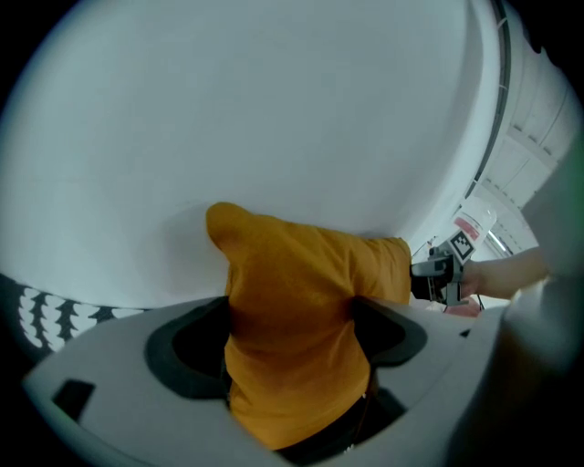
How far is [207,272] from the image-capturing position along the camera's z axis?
4.29 inches

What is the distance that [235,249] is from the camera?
0.099 meters

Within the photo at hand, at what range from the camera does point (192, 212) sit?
0.237ft

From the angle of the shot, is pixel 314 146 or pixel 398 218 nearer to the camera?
pixel 314 146

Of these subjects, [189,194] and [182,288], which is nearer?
[189,194]

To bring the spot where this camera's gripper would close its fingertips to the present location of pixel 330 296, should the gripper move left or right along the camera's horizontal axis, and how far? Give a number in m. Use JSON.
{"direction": "right", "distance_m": 0.024}

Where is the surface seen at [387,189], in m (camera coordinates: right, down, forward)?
(0.114, -0.052, 0.144)

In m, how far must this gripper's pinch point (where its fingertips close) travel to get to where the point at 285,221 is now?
0.064

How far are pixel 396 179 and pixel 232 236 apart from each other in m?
0.190

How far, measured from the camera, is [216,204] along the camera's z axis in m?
0.088

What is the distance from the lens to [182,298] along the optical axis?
115 mm

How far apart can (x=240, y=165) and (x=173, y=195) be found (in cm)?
4.1

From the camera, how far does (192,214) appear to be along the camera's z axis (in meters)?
0.073

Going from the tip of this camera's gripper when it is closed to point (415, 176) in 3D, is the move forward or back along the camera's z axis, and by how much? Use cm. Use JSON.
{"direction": "forward", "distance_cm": 4.8}

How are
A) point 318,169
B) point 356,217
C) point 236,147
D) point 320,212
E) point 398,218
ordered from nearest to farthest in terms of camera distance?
1. point 236,147
2. point 318,169
3. point 320,212
4. point 356,217
5. point 398,218

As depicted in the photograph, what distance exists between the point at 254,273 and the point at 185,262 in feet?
0.188

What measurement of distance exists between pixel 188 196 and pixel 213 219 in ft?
0.103

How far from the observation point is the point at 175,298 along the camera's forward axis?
11.1 centimetres

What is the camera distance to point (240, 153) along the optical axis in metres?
0.064

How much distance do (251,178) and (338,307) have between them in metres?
0.119

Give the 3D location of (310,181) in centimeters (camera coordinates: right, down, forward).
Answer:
(1.3, -3.6, 9.5)

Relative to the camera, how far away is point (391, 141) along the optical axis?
0.320ft

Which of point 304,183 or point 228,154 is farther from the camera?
point 304,183

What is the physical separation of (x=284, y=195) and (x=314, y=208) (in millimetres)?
32

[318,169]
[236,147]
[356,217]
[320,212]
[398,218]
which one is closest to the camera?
[236,147]

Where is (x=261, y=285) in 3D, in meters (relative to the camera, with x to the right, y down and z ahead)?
(-0.024, 0.041, 0.098)

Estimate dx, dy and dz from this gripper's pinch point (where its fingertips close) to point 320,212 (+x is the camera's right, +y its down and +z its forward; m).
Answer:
(0.017, -0.071, 0.011)
